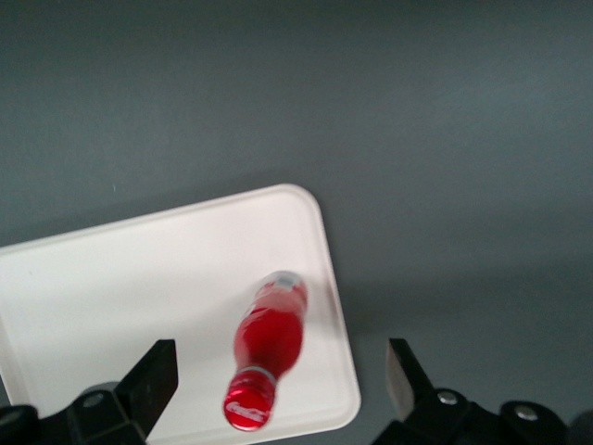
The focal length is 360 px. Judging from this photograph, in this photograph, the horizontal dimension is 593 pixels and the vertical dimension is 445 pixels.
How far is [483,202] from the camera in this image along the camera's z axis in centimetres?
29.4

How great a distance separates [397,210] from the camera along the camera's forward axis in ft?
0.97

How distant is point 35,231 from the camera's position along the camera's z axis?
300 mm

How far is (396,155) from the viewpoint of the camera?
0.944 feet

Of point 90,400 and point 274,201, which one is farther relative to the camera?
point 274,201

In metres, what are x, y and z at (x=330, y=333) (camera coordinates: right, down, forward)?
(0.026, 0.096, 0.312)

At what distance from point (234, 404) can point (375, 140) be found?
0.702 ft

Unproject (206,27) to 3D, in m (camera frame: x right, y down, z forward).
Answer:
(-0.073, -0.152, 0.276)

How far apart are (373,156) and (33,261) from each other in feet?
0.99

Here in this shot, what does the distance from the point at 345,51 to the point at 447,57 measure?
0.08 metres

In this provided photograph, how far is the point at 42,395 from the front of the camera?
324 millimetres

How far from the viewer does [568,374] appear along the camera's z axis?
316 mm

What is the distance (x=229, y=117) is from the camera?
0.931ft

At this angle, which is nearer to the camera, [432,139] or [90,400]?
[90,400]

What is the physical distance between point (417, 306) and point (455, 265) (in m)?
0.05

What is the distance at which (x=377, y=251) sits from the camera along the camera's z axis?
301 mm

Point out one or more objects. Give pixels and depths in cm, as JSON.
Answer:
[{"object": "tray", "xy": [130, 287], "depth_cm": 30.7}, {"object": "bottle", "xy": [267, 352], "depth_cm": 19.1}]

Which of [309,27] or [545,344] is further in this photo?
[545,344]
